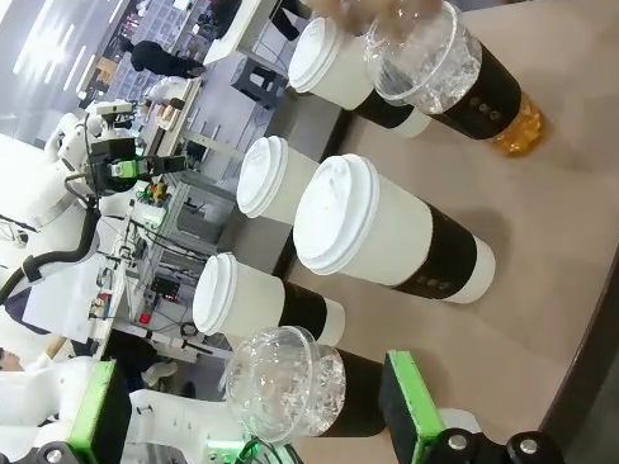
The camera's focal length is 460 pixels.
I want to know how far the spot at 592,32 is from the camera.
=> 34.4 cm
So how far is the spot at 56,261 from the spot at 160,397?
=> 33.1 cm
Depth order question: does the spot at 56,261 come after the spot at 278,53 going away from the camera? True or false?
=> False
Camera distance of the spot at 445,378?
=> 38.1 cm
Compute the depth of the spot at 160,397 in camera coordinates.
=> 83.3 cm
